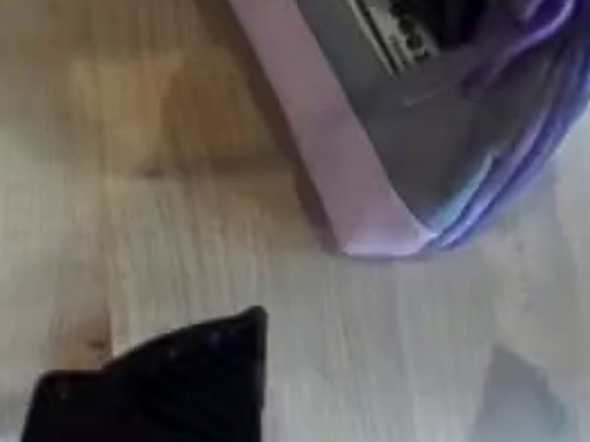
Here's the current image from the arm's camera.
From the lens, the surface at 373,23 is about 9 in away.
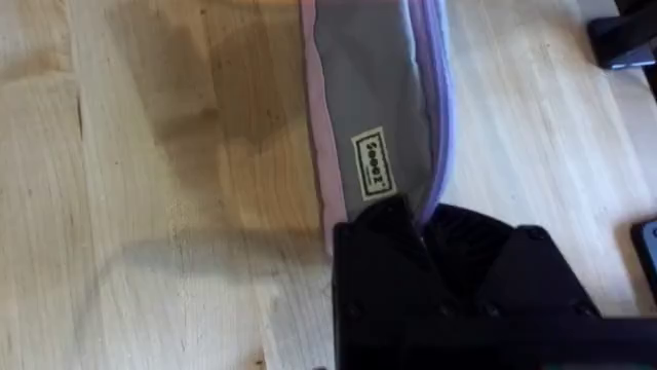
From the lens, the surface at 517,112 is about 12 in away.
